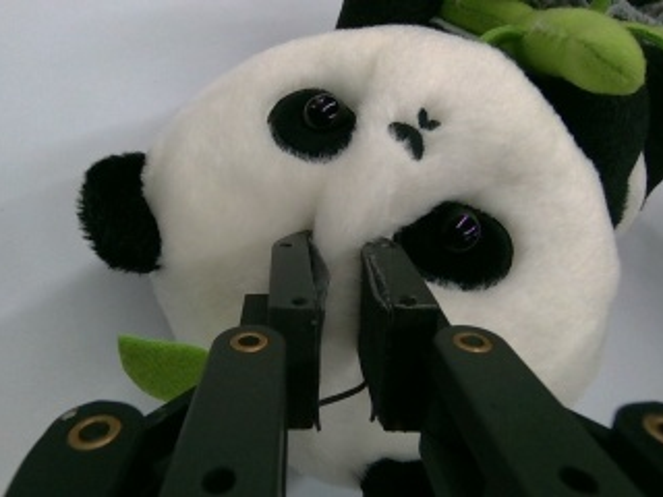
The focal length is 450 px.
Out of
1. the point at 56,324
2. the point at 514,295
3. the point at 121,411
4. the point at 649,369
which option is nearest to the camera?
the point at 121,411

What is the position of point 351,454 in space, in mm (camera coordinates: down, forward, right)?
(47, 103, 4)

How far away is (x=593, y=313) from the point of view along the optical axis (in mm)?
108

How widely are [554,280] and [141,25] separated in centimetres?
22.0

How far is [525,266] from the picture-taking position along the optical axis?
0.354 feet

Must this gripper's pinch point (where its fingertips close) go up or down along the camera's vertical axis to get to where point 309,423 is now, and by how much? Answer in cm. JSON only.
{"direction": "down", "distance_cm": 2.4}

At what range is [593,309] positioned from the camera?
0.11 metres

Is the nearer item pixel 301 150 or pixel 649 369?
pixel 301 150

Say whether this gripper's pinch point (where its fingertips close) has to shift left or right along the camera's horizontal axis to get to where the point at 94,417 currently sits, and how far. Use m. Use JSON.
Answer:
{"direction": "left", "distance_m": 0.032}

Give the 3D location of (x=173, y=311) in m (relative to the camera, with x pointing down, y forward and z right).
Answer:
(0.019, 0.132, -0.048)

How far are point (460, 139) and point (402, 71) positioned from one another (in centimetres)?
2.4

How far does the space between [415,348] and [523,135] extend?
0.07 m

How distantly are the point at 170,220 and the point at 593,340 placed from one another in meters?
0.11

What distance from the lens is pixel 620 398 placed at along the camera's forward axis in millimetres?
246

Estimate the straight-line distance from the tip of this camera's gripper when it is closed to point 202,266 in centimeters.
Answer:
3.4

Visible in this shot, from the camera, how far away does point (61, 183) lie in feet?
0.51

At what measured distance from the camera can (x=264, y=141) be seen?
122mm

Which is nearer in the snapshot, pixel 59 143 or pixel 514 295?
pixel 514 295

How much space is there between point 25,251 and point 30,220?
12 mm

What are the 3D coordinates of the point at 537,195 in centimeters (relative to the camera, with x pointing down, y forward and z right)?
(-1.3, 11.8, 5.2)

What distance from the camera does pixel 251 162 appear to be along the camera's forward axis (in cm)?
12.2

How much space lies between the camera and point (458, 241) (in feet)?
0.36

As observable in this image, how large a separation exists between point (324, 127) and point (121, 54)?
0.14 meters

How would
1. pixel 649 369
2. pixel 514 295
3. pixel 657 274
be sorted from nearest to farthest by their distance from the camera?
pixel 514 295 < pixel 649 369 < pixel 657 274

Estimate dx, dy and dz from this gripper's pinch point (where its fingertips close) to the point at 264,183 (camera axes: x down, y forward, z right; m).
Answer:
(-0.025, 0.007, -0.018)

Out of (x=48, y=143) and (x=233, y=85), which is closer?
(x=233, y=85)

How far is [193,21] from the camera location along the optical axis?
240 millimetres
